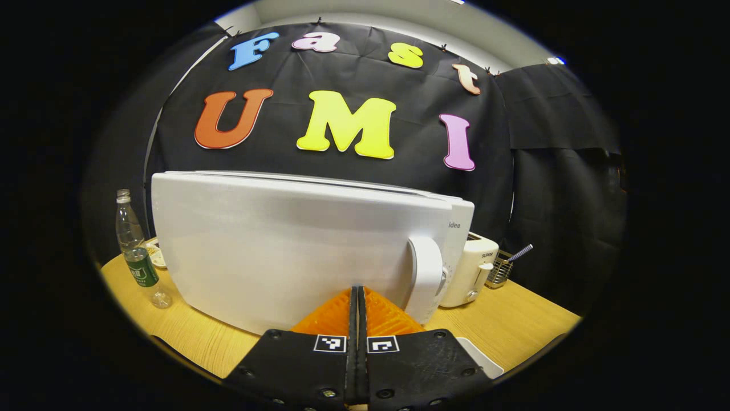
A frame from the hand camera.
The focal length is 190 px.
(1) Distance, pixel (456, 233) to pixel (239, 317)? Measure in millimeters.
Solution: 263 mm.
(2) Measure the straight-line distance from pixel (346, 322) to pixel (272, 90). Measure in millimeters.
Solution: 769 mm.
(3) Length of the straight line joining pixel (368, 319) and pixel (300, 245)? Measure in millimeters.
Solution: 74 mm.
